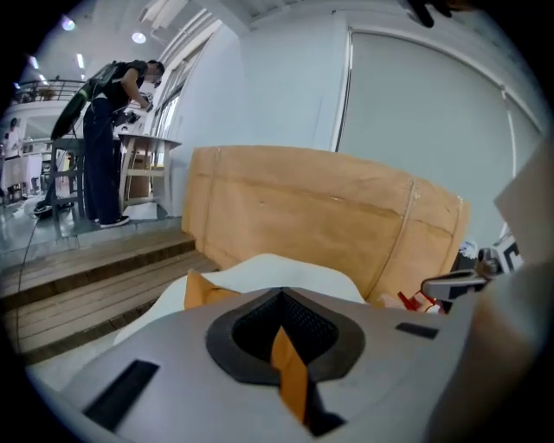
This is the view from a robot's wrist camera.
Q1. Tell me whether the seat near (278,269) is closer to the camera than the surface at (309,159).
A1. yes

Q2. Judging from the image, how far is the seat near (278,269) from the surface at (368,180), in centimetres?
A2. 54.9

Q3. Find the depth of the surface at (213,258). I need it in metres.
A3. 1.013

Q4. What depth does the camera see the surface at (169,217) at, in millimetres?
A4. 1098

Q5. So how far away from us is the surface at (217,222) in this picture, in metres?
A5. 0.941

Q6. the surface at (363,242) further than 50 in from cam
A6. no

